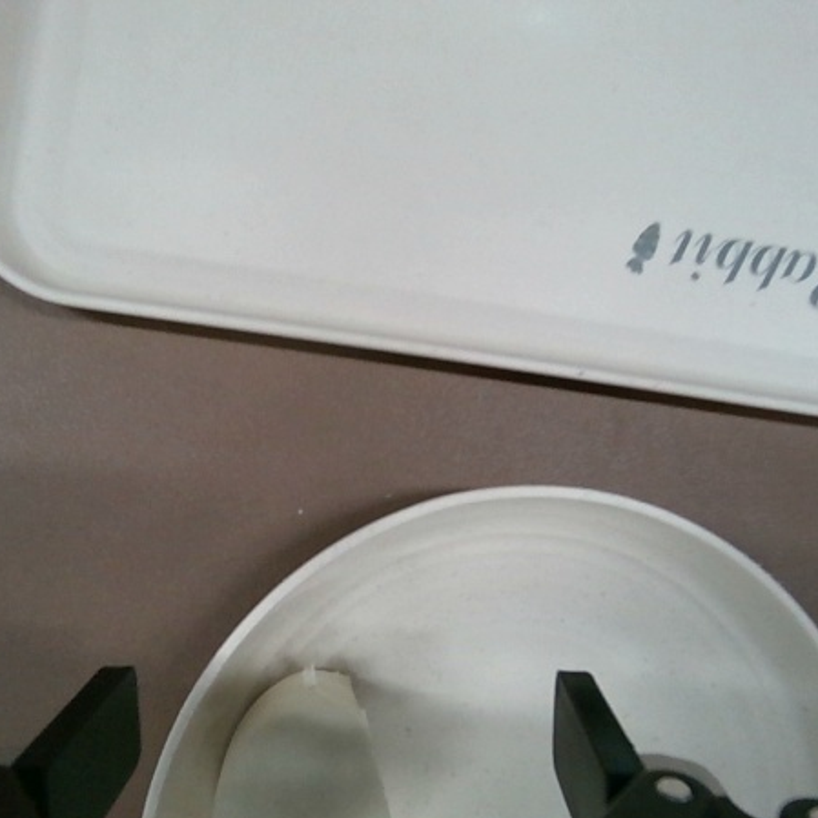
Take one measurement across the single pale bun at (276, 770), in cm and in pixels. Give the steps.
Real size: about 3.7 cm
Edges: (221, 770), (376, 770)
Size in the image = 376 - 221 = 155 px
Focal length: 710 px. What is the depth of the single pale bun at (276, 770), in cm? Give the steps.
Distance from the camera = focal length * real size / size in the image = 710 * 3.7 / 155 = 16.9 cm
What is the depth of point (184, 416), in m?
0.198
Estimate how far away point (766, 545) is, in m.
0.216
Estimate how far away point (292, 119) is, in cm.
20.2
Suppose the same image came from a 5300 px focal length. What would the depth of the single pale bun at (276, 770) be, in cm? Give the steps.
Distance from the camera = focal length * real size / size in the image = 5300 * 3.7 / 155 = 126.5 cm
